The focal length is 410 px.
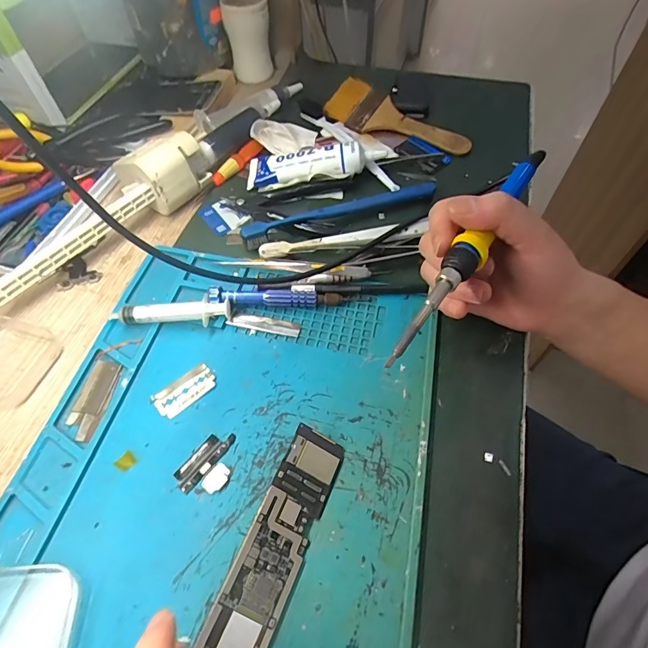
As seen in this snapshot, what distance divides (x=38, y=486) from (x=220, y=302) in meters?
0.161

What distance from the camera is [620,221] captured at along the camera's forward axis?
86.3 cm

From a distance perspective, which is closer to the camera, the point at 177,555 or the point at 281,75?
the point at 177,555

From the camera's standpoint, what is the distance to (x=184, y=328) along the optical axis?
312 mm

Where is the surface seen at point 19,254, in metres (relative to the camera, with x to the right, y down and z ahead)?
(-0.272, -0.062, 0.367)

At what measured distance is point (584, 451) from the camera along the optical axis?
0.500 metres

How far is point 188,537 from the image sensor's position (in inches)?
9.31

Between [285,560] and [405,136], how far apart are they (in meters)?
0.405

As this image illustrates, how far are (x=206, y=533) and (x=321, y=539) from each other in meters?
0.066

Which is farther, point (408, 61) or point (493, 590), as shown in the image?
point (408, 61)

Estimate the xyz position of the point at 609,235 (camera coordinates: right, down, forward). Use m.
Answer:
(0.626, -0.194, 0.902)

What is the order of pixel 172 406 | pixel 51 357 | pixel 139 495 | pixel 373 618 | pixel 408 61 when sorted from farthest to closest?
pixel 408 61, pixel 51 357, pixel 172 406, pixel 139 495, pixel 373 618

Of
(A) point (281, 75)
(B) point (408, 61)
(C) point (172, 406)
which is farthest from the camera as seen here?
(B) point (408, 61)

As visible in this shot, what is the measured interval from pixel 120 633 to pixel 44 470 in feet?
0.347

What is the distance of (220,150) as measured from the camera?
1.382ft

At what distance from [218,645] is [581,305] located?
0.945 ft

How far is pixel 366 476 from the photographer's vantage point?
0.253m

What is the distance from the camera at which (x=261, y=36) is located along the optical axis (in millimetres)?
481

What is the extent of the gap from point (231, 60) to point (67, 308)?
1.210ft

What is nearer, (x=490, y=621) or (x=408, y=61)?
(x=490, y=621)

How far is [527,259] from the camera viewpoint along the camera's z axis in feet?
0.826

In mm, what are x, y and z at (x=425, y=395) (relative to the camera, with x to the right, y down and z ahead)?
(69, 49, 280)

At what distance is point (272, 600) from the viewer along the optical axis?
0.704 feet
